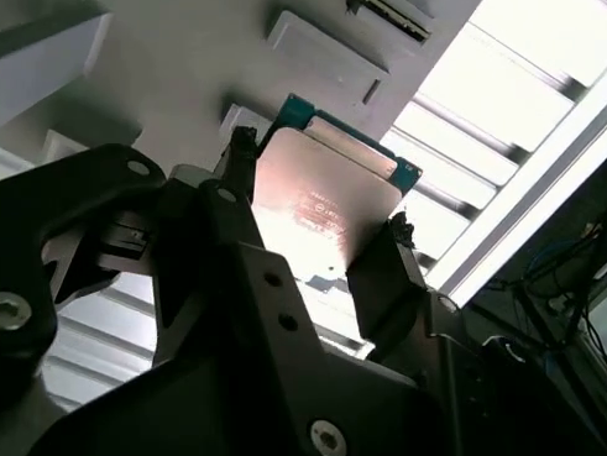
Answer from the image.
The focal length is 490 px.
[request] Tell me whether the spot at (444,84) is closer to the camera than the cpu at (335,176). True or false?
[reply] false
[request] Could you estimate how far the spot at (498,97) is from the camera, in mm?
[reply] roughly 252 millimetres
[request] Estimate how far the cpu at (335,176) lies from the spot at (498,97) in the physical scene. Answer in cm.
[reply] roughly 14.7 centimetres
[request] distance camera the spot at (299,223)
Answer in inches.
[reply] roughly 5.9 inches
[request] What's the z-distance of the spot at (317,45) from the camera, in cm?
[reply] roughly 21.9 centimetres
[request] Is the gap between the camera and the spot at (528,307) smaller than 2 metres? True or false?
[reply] true
